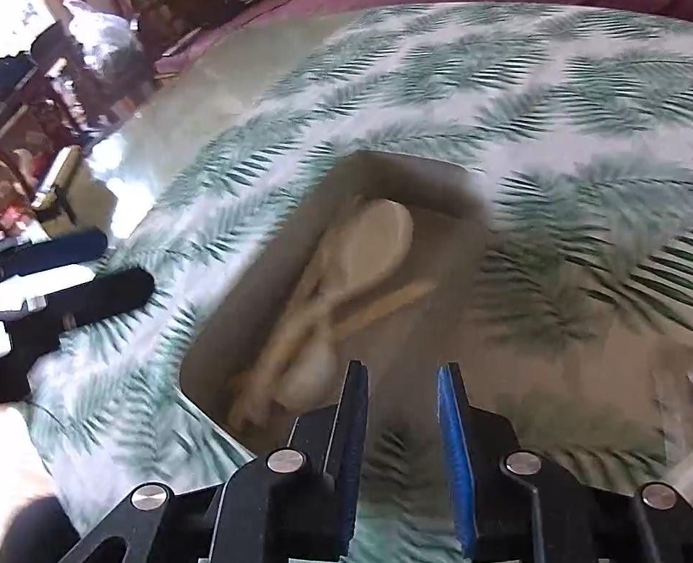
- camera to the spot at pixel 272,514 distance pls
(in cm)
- Estimated at 6.8cm.
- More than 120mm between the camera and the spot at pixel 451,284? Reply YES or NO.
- YES
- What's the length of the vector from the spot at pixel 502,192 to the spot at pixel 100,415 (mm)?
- That's roughly 380mm.
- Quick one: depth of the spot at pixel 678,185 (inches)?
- I'd estimate 10.2in.
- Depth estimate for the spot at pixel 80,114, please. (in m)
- Approximately 1.365m.
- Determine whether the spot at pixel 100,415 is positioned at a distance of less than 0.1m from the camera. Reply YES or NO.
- NO
